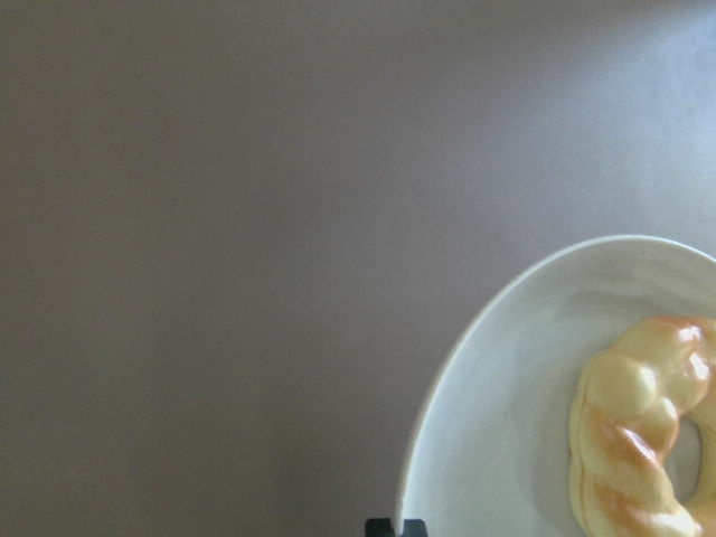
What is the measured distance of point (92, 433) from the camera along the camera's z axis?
185mm

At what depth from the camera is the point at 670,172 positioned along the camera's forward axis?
0.341 metres

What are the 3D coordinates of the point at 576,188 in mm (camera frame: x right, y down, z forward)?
(128, -49, 305)

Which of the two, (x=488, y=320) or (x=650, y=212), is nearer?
(x=488, y=320)

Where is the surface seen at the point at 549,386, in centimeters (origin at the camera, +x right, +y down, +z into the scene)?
(6.9, 4.1, 18.7)

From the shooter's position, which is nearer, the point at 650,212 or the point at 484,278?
the point at 484,278

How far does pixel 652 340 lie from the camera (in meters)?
0.185

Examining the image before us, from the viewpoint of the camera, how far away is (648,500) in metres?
0.170

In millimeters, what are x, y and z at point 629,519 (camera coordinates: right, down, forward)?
(89, 82, 170)

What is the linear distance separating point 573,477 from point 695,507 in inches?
2.13

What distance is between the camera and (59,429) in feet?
0.593

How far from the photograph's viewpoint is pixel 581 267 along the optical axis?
0.186 m

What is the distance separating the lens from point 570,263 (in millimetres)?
182

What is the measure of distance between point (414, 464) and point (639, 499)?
7.7 centimetres

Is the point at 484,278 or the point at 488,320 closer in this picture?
the point at 488,320

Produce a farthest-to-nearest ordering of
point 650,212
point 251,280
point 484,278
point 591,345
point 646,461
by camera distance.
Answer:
point 650,212 → point 484,278 → point 251,280 → point 591,345 → point 646,461

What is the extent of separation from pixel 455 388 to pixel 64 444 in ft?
0.449

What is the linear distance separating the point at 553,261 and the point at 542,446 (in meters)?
0.066

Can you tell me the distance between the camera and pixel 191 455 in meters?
0.200

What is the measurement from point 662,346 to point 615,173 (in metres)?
0.169

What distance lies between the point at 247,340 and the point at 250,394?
2.2 cm

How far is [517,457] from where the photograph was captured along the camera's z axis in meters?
0.182

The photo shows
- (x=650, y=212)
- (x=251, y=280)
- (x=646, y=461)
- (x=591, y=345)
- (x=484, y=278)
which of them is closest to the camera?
(x=646, y=461)
